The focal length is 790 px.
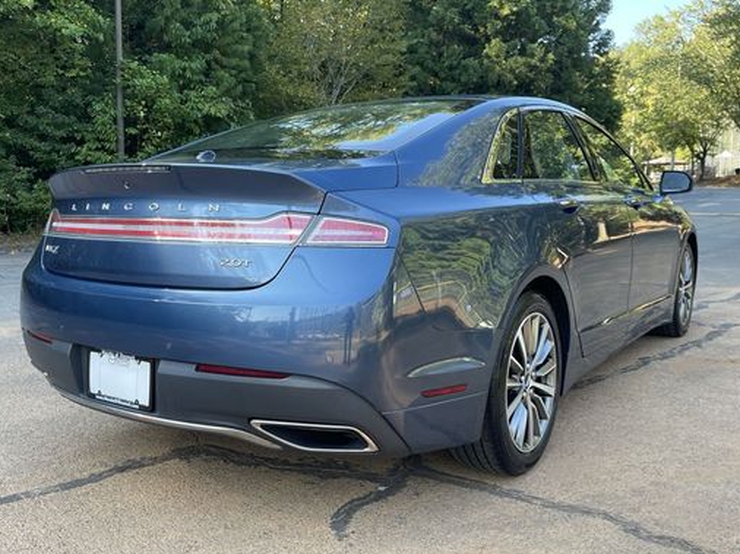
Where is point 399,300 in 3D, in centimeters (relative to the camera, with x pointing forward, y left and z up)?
(258, -10, -8)

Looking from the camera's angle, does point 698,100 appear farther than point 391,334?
Yes

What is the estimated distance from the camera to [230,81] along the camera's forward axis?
1719 cm

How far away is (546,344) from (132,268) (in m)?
1.78

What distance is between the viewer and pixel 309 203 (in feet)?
8.56

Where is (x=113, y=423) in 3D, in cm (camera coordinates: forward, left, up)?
(381, 125, -71)

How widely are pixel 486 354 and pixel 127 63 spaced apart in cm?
1422

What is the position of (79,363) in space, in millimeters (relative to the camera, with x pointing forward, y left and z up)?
(2938, 1090, -324)

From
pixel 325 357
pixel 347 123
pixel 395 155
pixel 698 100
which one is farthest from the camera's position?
pixel 698 100

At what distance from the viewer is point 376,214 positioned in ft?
8.61

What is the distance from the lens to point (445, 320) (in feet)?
9.00

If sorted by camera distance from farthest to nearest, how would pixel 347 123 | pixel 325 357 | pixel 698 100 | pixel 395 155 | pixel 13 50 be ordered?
1. pixel 698 100
2. pixel 13 50
3. pixel 347 123
4. pixel 395 155
5. pixel 325 357

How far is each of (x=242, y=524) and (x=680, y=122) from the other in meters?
50.4

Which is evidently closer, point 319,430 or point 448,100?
point 319,430

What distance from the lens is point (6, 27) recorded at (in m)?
13.8

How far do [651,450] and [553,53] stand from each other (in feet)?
84.8

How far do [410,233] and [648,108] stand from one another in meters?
53.3

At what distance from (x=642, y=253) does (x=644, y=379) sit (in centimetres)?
77

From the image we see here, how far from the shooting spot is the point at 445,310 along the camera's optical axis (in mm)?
2740

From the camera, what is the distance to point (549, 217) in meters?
3.48

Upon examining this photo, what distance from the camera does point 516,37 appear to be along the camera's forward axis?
27.8m

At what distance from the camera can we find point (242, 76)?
18165 mm

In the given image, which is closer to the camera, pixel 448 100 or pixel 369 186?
pixel 369 186
